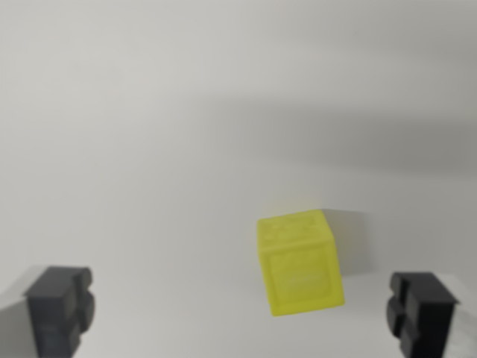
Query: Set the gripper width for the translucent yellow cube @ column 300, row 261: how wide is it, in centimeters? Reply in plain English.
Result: For the translucent yellow cube @ column 300, row 261, the width is 5.5 cm.
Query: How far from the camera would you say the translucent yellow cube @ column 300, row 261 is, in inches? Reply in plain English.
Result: The translucent yellow cube @ column 300, row 261 is at a depth of 10.4 in.
